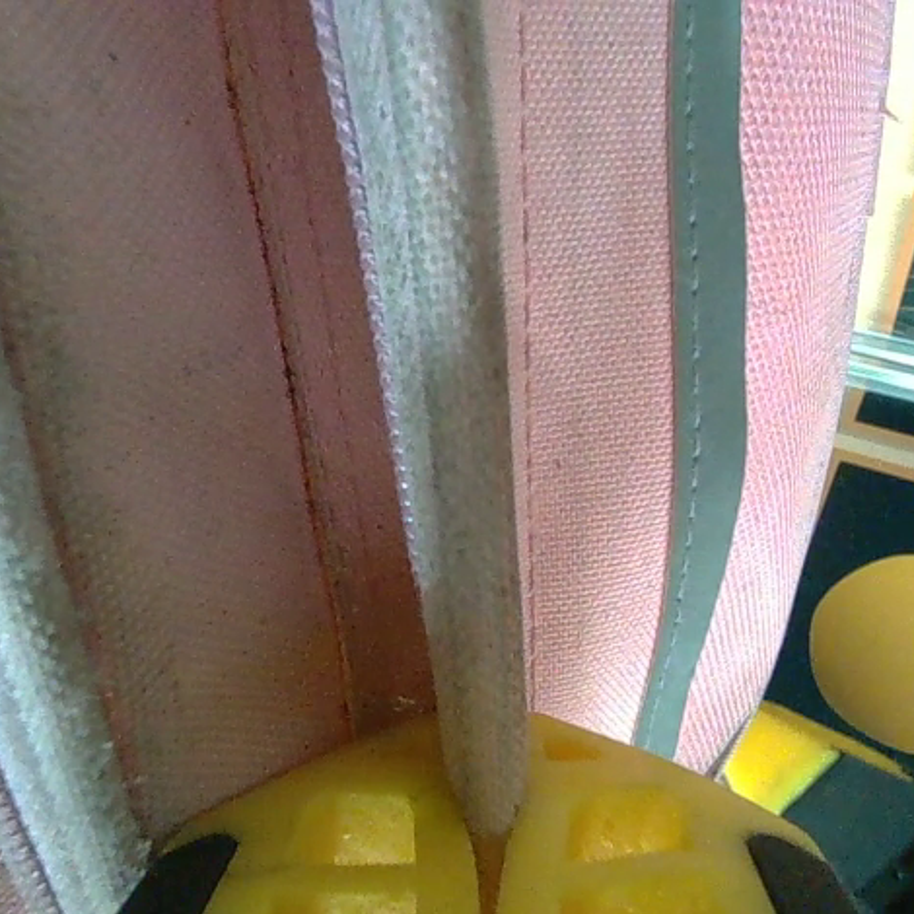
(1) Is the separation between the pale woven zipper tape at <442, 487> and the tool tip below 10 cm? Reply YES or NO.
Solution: YES
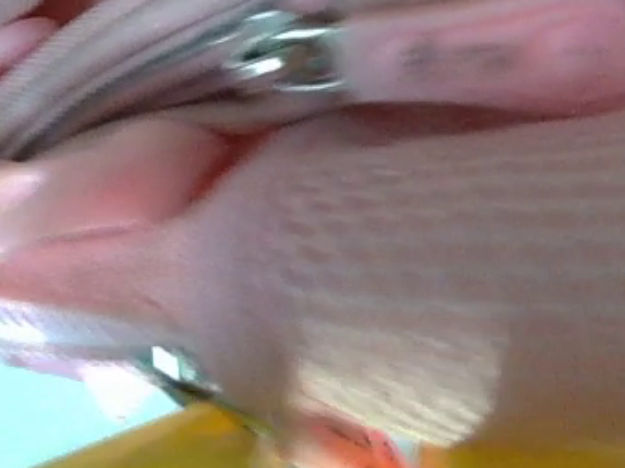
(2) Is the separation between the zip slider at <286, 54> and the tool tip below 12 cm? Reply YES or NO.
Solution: YES
